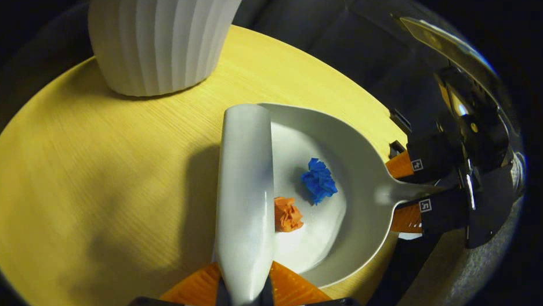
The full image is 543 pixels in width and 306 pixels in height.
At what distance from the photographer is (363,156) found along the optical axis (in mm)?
193

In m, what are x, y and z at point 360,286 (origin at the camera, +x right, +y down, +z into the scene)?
(0.132, 0.191, 0.166)

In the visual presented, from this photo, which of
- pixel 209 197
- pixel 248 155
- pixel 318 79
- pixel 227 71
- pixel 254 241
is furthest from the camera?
pixel 318 79

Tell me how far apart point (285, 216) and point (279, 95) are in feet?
0.61

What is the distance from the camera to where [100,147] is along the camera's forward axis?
0.439ft

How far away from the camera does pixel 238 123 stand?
0.13 meters

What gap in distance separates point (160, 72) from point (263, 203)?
17.5 centimetres

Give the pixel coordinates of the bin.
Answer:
(162, 28)

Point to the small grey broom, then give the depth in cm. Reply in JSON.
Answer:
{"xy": [245, 197], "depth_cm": 10.6}

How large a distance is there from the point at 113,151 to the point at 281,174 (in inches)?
6.99

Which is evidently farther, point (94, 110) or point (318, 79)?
point (318, 79)

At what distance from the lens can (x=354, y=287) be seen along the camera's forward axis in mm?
163

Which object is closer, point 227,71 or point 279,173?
point 279,173

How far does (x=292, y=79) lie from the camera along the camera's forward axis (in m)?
0.29

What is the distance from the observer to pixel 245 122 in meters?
0.13

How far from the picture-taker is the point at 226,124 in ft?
0.43

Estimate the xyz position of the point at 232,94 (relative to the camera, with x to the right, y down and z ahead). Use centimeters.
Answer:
(-4.8, -8.8, 22.7)

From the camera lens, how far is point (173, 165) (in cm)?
15.7

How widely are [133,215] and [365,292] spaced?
12.17 inches

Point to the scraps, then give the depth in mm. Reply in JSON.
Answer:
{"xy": [287, 214], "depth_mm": 162}
